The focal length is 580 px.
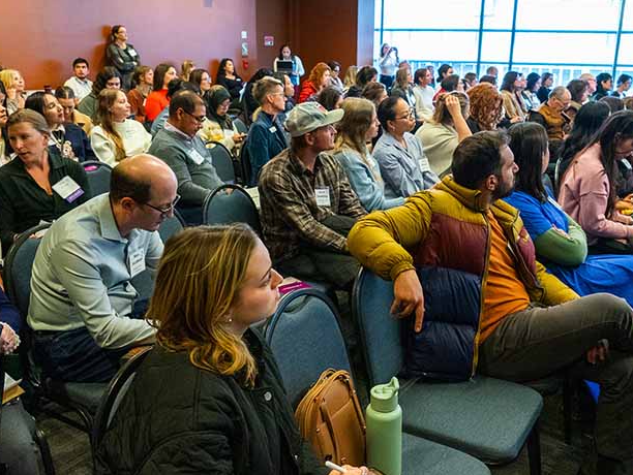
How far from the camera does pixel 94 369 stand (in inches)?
73.1

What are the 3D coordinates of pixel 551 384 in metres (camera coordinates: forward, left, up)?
(1.92, -0.77, -0.48)

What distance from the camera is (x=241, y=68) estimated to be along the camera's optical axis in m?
11.0

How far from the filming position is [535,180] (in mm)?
2374

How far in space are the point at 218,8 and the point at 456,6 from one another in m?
4.99

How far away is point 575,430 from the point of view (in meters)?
2.35

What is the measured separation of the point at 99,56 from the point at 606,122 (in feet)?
24.5

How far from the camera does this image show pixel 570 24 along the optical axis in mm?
11294

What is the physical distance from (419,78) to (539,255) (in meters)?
6.77

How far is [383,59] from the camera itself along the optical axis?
1113 cm

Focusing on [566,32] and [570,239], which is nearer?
[570,239]

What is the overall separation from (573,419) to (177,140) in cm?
265

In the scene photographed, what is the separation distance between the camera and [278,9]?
12068 millimetres

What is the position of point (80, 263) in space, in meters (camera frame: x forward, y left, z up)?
(1.78, 0.72, -0.08)

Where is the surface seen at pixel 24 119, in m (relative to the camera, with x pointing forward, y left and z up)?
(2.70, 1.35, 0.55)

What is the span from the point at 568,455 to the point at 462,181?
3.76ft

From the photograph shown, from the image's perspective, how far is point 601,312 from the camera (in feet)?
6.01

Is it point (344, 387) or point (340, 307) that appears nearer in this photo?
point (344, 387)

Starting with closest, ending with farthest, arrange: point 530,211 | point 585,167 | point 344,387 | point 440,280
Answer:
point 344,387, point 440,280, point 530,211, point 585,167

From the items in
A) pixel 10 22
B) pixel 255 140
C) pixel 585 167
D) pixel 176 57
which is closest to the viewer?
pixel 585 167

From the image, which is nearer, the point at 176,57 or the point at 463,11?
the point at 176,57

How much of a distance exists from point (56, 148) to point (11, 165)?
77cm

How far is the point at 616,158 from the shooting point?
9.41ft
